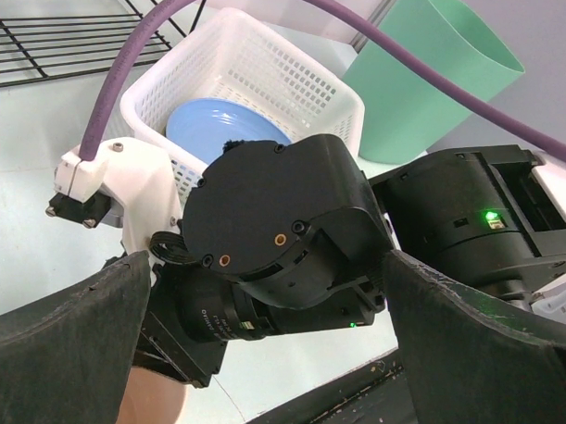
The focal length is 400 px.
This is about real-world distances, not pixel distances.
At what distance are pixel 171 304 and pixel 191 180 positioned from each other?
208mm

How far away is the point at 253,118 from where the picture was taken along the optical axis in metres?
0.579

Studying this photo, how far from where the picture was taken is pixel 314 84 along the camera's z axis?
0.648 meters

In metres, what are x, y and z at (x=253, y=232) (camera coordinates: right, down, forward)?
(-0.011, 0.007, 0.140)

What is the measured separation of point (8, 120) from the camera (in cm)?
41.4

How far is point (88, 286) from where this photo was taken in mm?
106

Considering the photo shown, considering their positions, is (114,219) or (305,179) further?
(114,219)

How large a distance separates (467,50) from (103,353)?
0.626m

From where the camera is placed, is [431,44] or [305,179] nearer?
[305,179]

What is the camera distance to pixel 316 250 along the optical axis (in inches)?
5.66

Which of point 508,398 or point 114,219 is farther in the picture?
point 114,219

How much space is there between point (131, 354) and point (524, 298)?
0.524ft

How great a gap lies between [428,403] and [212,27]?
21.63 inches

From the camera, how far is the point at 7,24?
1.587 ft

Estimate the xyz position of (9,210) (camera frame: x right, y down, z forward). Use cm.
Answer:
(-25.8, -0.1, 36.5)

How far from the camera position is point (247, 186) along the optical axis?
148mm

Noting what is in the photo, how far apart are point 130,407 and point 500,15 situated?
951mm

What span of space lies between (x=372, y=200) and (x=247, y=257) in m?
0.054

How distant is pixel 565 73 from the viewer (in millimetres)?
755

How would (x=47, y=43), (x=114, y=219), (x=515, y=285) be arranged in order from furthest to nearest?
(x=47, y=43)
(x=114, y=219)
(x=515, y=285)

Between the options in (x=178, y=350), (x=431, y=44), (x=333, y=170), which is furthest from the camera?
(x=431, y=44)

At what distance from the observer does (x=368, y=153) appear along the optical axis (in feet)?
2.458

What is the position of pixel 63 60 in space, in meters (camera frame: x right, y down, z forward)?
(-0.284, -0.195, 0.501)
